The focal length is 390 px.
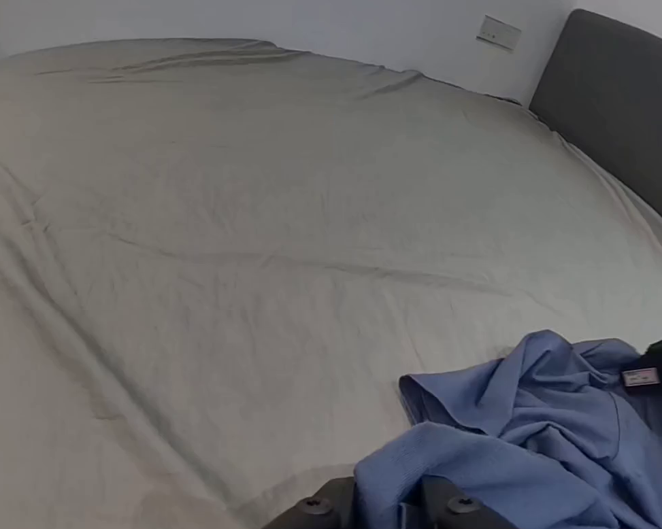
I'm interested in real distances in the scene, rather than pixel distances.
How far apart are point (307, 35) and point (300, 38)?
24 mm

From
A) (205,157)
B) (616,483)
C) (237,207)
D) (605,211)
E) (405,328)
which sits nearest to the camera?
(616,483)

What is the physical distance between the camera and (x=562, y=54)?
3.948ft

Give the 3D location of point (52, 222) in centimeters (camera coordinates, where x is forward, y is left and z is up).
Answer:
(35.0, 29.8, 5.3)

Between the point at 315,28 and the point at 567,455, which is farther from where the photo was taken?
the point at 315,28

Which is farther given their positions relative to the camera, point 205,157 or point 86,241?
point 205,157

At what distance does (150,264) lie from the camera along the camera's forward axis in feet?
1.10

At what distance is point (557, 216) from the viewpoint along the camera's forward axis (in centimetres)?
62.2

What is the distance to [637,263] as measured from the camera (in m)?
0.58

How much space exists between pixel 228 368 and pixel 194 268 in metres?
0.11

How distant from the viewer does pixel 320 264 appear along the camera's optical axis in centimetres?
38.0

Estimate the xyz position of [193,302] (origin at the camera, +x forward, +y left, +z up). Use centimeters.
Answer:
(31.1, 11.5, -2.9)

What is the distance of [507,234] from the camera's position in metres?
0.51

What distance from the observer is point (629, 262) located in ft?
1.87

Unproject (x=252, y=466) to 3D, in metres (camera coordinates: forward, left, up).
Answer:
(0.217, 0.052, -0.124)

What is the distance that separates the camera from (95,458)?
19.5 cm

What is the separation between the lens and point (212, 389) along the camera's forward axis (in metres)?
0.25

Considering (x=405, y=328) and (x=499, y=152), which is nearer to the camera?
(x=405, y=328)

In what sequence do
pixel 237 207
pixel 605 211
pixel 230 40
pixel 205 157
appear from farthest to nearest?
pixel 230 40
pixel 605 211
pixel 205 157
pixel 237 207

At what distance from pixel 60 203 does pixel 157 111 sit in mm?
300

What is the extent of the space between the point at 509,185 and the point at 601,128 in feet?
2.55

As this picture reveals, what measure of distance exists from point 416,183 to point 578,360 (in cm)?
35.6

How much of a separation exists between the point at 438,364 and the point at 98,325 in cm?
28.1
